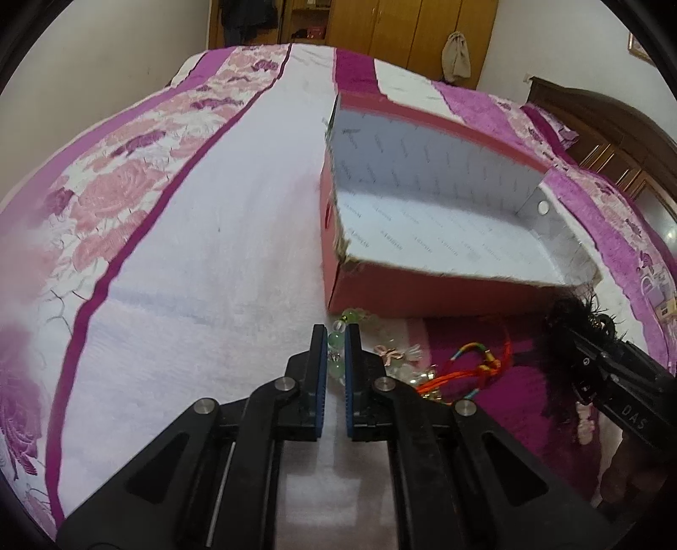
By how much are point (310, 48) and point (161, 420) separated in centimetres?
130.1

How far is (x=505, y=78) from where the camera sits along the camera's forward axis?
1474mm

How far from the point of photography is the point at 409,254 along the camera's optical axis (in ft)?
0.62

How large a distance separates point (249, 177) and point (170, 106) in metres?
0.42

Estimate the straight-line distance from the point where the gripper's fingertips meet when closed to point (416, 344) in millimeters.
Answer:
50

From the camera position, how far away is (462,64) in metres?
1.71

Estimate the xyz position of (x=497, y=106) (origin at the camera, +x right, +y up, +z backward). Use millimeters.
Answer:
(854, 851, -955)

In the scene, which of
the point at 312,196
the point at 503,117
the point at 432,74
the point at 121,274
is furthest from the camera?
the point at 432,74

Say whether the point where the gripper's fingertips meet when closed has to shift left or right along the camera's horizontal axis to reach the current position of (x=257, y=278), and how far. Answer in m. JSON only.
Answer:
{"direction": "left", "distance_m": 0.046}

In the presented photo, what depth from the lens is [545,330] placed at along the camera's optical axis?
15.8 centimetres

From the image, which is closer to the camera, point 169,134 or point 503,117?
point 169,134

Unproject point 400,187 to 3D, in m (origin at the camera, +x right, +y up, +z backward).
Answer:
(0.070, 0.086, -0.259)

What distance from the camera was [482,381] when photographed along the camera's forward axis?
12.6cm

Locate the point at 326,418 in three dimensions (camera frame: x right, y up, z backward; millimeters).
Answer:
(-4, -68, -105)

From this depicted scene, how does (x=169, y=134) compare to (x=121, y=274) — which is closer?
(x=121, y=274)

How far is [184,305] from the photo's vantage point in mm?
130

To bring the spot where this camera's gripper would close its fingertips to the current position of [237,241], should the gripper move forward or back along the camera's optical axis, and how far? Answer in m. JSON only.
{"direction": "forward", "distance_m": 0.038}

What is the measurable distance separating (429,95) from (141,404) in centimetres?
118.2

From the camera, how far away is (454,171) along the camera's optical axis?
0.25 meters

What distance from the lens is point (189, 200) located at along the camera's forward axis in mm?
191

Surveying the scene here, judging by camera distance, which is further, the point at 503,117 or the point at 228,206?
the point at 503,117

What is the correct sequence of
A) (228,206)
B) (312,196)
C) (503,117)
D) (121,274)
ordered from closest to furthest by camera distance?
(121,274)
(228,206)
(312,196)
(503,117)

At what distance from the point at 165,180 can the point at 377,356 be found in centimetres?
24.6

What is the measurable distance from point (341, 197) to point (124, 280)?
18.8 cm

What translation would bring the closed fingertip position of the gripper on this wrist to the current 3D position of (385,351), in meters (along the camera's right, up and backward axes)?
(0.028, -0.009, -0.002)

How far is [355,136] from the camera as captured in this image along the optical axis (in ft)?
0.71

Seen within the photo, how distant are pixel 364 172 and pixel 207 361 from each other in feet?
0.72
